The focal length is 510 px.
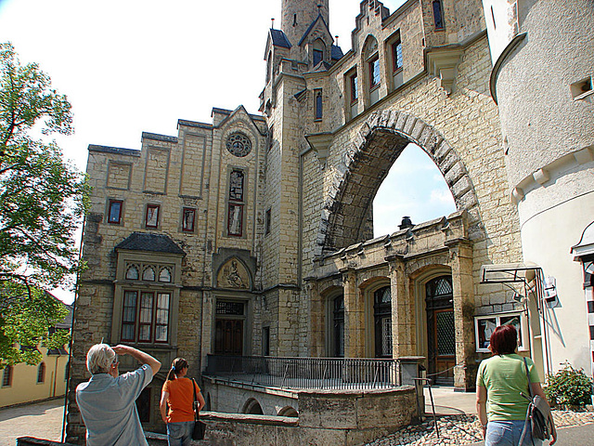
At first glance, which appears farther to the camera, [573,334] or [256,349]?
[256,349]

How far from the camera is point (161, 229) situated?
67.1 ft

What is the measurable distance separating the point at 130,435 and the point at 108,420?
199 mm

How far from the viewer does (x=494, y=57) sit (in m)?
11.7

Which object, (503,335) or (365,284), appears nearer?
(503,335)

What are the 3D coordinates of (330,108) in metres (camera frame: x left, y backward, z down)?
(-1.27, -19.34, -4.31)

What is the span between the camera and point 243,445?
9.18 metres

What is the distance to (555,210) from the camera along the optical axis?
896cm

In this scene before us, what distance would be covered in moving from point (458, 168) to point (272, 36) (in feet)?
45.1

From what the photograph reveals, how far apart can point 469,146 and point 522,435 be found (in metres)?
10.2

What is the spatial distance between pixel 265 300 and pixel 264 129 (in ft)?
24.9

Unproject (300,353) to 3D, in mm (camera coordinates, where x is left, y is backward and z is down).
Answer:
(-115, -18266, 4627)

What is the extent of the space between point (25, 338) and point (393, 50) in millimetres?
14436

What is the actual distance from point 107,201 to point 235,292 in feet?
20.2

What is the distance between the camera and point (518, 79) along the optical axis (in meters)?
10.2

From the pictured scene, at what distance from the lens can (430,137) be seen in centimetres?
1424

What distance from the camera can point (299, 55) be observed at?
2389 centimetres

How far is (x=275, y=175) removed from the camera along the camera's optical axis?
20844 millimetres

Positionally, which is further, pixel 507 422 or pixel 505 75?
pixel 505 75

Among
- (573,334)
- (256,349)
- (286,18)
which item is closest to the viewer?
(573,334)

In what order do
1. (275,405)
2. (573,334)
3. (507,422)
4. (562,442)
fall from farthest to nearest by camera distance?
(275,405) → (573,334) → (562,442) → (507,422)

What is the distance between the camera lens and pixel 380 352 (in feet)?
51.6

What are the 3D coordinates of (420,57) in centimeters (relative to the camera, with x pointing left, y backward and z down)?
(-364, -1512, -487)
